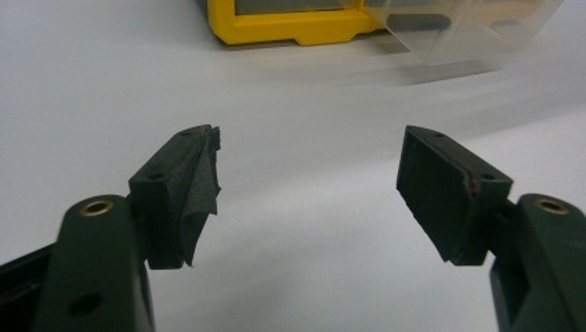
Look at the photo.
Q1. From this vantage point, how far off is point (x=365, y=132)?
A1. 205 mm from the camera.

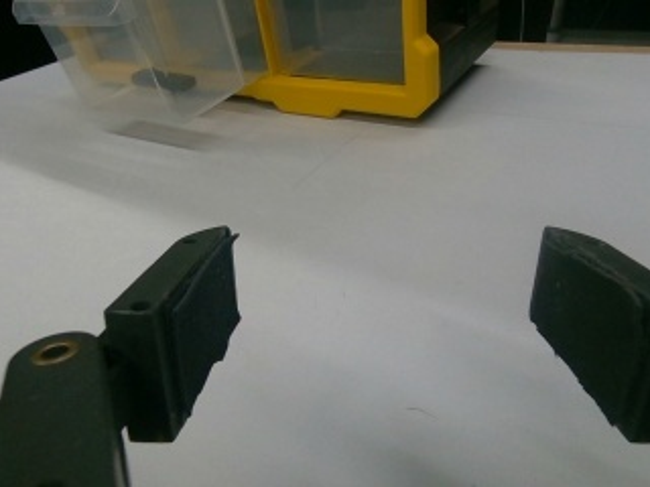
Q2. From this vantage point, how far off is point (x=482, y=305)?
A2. 167 mm from the camera.

